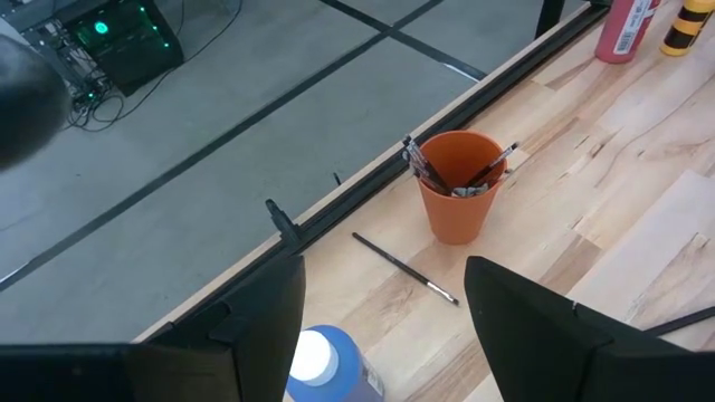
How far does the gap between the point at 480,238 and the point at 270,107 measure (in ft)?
5.993

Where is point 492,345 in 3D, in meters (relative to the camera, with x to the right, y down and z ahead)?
(0.033, 0.036, 0.091)

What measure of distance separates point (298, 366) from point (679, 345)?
1.080ft

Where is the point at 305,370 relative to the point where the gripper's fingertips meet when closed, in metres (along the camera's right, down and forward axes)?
(-0.040, 0.071, 0.087)

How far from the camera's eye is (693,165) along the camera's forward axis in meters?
0.400

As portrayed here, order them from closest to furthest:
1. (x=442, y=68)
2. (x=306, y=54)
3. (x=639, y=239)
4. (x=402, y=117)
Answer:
(x=639, y=239), (x=402, y=117), (x=442, y=68), (x=306, y=54)

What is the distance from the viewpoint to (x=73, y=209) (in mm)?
1846

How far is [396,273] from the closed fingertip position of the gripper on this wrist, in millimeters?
292

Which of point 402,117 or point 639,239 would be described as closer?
point 639,239

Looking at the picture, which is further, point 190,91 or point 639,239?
point 190,91

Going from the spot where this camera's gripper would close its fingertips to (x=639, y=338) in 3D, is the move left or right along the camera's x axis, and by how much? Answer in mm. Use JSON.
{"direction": "right", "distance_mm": 38}

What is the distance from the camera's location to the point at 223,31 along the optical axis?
2.623 m

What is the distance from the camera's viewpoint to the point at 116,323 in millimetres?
1414

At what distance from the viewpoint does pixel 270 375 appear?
73 mm

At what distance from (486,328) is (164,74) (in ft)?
9.333

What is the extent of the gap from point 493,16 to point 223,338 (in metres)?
2.492

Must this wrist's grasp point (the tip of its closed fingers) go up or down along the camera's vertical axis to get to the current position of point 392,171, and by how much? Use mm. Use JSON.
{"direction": "up", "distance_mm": 62}

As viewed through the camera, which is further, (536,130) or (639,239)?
(536,130)

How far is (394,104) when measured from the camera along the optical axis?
72.54 inches

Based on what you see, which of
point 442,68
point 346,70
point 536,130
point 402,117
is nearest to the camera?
point 536,130

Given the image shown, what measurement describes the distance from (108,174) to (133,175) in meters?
0.169

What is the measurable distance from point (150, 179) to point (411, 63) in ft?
5.022

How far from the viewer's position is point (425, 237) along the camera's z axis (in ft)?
1.350

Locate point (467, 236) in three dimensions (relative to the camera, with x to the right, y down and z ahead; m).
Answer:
(0.114, 0.033, 0.382)

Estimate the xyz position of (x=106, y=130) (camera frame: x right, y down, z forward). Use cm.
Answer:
(-155.1, -45.7, 219.7)

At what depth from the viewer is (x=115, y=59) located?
87.11 inches

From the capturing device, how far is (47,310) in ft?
4.957
